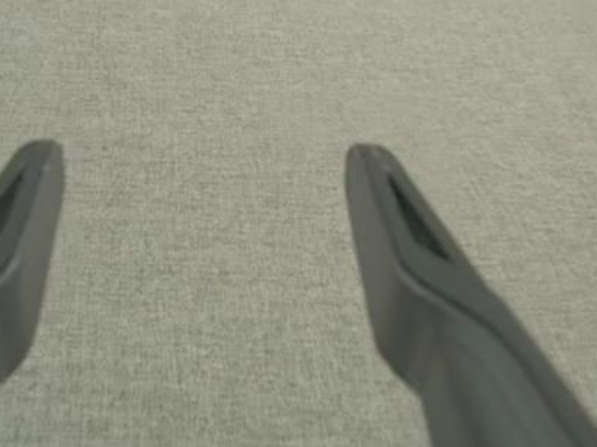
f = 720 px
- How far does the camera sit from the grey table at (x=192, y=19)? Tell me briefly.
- 304mm from the camera.
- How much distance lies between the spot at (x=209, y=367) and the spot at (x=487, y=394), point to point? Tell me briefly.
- About 123mm.
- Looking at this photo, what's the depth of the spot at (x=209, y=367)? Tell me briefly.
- Somewhere near 188mm.
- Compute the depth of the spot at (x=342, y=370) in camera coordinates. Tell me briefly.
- Somewhere near 197mm.
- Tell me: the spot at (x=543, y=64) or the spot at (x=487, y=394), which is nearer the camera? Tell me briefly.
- The nearer one is the spot at (x=487, y=394).
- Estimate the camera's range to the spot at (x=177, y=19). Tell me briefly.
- It's roughly 302mm from the lens.
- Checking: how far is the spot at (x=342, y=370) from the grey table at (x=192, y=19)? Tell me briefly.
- I'd say 177mm.
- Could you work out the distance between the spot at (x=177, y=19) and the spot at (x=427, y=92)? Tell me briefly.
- About 110mm, straight-line.
